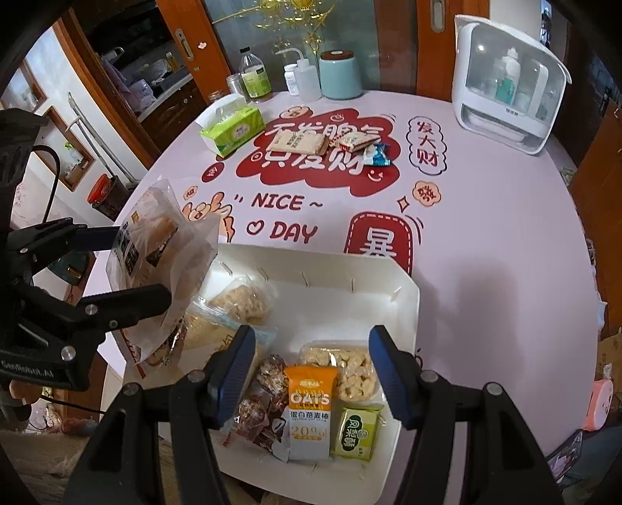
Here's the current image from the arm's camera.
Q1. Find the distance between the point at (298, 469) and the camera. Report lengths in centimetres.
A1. The point at (298, 469) sits about 20.5 cm away.

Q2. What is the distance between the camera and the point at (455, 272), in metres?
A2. Approximately 0.284 m.

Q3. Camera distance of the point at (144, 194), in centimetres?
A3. Roughly 14.5 cm.

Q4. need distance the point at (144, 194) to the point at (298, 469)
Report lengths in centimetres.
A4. Best guess: 32.3 cm.

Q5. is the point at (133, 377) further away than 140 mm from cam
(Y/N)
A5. Y.

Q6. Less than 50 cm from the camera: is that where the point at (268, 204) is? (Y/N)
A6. Y.

